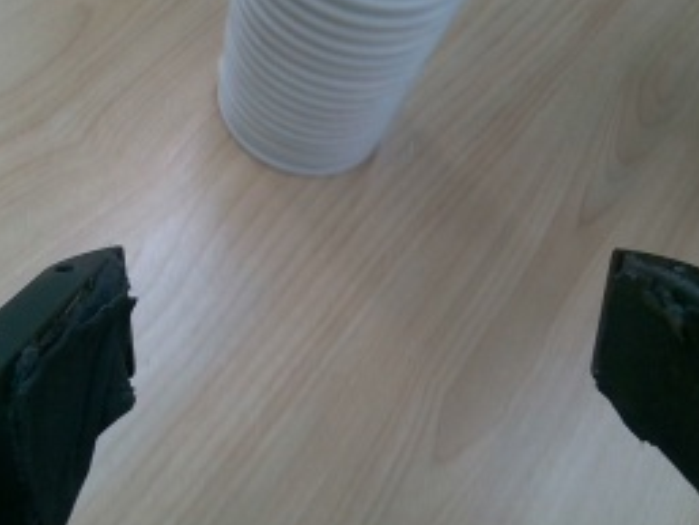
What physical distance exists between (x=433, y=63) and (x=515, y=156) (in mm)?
58

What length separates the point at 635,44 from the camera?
327 mm

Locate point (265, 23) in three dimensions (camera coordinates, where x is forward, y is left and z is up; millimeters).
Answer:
(184, 27, 75)

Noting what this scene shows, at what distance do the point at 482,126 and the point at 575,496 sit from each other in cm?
15.9

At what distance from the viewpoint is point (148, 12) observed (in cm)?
25.0

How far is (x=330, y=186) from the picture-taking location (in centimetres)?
24.1

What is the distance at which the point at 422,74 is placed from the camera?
0.278 meters

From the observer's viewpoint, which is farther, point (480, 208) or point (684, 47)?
point (684, 47)

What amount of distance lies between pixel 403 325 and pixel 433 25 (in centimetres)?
10.5

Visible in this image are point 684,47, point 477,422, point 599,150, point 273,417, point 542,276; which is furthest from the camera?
point 684,47

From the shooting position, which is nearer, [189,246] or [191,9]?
[189,246]

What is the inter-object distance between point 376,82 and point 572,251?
122 millimetres

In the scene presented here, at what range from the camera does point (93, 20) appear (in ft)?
0.789

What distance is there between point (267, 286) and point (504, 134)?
5.33 inches

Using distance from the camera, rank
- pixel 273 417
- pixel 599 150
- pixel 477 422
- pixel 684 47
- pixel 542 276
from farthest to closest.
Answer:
pixel 684 47, pixel 599 150, pixel 542 276, pixel 477 422, pixel 273 417

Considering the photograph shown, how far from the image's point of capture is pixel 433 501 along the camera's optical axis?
0.203 metres

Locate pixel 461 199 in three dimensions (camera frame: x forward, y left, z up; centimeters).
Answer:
(25.7, -4.7, 2.7)

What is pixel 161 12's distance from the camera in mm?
252

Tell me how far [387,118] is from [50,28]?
5.63 inches

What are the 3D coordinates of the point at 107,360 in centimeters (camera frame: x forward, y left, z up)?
(7.9, 3.4, -1.4)

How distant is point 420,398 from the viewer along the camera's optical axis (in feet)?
0.711

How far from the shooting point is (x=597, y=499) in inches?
8.68

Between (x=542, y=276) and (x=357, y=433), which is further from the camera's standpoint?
(x=542, y=276)
